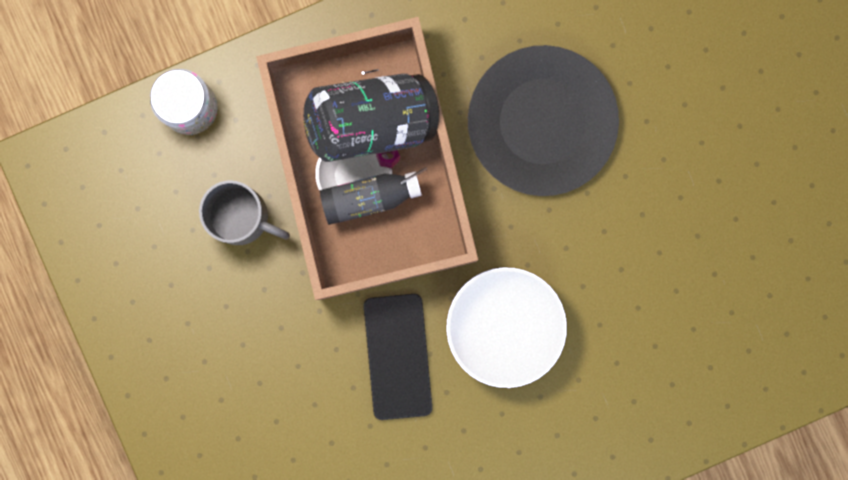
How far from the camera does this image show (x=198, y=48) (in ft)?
10.736

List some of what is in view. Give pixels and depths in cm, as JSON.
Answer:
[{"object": "bottle", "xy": [367, 196], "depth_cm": 253.8}, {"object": "jar", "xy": [183, 101], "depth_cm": 248.8}]

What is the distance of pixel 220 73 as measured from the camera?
262.3cm

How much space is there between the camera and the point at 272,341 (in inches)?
102.85

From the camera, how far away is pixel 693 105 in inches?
103.23

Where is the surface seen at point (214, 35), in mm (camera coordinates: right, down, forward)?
(-328, -320, 3273)

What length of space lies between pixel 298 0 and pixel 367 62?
0.684 metres

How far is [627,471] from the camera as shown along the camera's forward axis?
102.68 inches

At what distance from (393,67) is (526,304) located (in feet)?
1.116

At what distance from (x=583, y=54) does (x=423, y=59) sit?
0.235 metres

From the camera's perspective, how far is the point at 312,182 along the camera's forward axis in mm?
2616

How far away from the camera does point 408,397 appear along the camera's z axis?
260.2cm

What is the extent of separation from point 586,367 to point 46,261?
0.688 metres

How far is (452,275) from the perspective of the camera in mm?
2615

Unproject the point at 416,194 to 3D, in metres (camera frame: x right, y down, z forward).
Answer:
(-0.009, -0.056, 2.550)
